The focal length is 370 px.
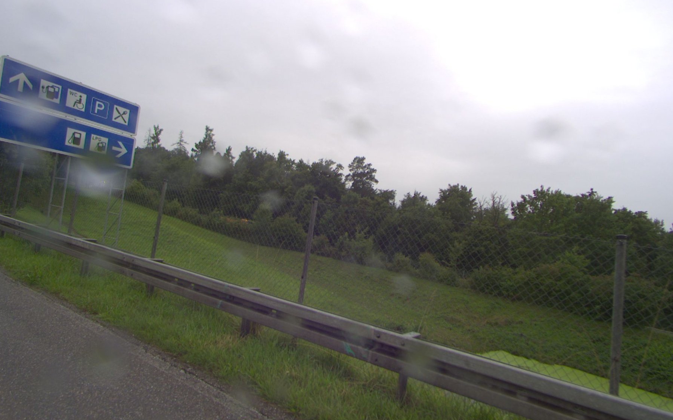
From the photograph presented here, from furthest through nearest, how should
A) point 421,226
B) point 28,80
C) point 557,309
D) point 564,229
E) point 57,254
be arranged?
point 421,226 → point 564,229 → point 557,309 → point 28,80 → point 57,254

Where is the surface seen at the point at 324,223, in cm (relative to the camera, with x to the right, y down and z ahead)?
(-235, 260, 7212)

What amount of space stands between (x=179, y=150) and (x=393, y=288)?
29763 mm

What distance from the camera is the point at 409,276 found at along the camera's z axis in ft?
139

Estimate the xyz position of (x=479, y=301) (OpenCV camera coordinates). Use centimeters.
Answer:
(1427, 877, 3652)

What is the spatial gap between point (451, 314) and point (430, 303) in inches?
100.0

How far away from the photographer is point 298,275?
139ft

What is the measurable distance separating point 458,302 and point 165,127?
31.2 metres

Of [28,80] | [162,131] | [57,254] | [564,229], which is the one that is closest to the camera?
[57,254]

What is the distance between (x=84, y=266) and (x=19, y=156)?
32738 millimetres

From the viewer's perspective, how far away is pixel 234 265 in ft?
136

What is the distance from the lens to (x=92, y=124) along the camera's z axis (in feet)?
45.5

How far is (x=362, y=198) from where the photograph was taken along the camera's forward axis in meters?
72.6

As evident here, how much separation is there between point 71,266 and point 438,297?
3567 cm

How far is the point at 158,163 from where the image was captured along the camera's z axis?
1545 centimetres

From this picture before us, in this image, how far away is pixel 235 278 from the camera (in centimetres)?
3660

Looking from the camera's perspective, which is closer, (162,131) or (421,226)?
(162,131)

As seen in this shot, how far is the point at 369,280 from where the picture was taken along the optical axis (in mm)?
42273

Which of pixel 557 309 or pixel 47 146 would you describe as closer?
pixel 47 146

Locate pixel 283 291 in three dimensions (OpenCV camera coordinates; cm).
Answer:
(-501, 737, 3435)

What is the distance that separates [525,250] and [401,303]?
22341 mm

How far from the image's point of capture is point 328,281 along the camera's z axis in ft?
140
